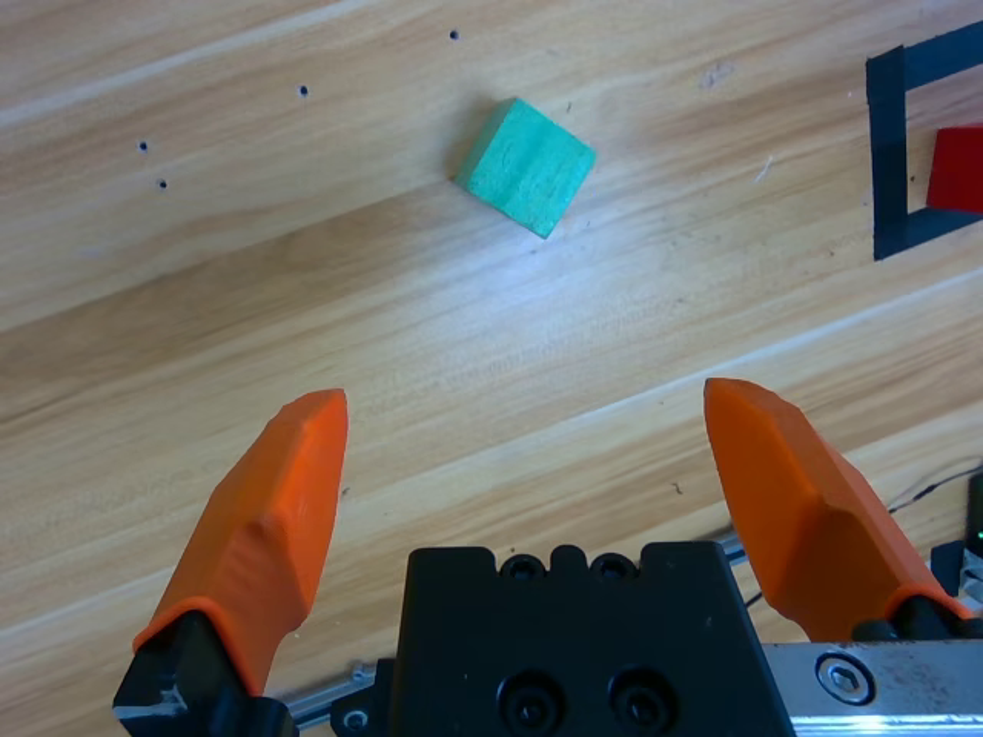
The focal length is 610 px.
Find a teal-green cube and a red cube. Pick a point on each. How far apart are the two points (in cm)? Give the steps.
Teal-green cube: pixel (526, 168), depth ≈ 23.8 cm
Red cube: pixel (956, 171), depth ≈ 30.3 cm
Offset in the image plane ≈ 22.3 cm
Depth offset = 30.3 - 23.8 = 6.5 cm
Distance = √(offset in the image plane² + depth offset²) = √(22.3² + 6.5²) = 23.2 cm
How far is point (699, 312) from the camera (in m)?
0.32
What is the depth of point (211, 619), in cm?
8.0
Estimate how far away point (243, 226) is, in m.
0.26
